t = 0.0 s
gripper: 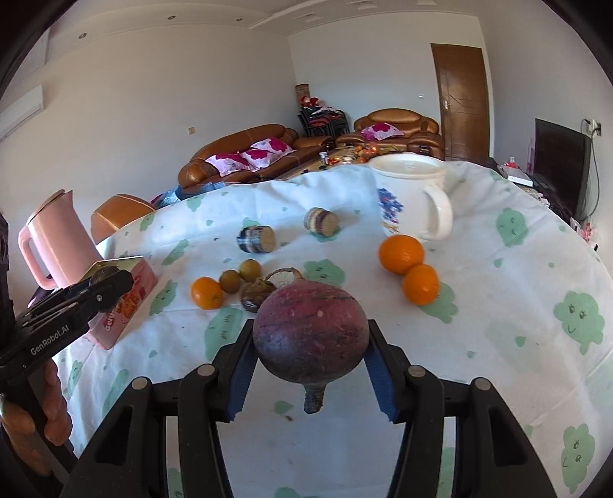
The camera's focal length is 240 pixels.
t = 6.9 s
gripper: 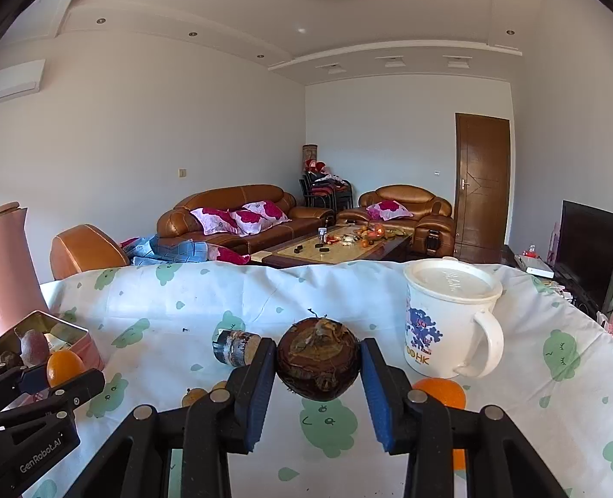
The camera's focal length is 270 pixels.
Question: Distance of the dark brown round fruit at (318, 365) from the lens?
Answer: Looks like 4.0 in.

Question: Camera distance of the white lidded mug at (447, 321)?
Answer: The camera is 7.6 in from the white lidded mug at (447, 321).

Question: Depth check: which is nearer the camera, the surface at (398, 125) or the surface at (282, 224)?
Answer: It looks like the surface at (282, 224) is nearer.

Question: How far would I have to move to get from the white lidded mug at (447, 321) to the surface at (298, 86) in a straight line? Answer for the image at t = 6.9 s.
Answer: Approximately 197.4 in.

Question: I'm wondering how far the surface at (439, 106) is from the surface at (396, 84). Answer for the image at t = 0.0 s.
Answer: About 31.3 in.

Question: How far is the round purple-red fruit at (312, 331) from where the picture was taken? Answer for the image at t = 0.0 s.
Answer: About 3.3 in from the camera.

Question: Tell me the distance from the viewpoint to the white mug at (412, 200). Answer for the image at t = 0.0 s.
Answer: Close to 9.3 in.

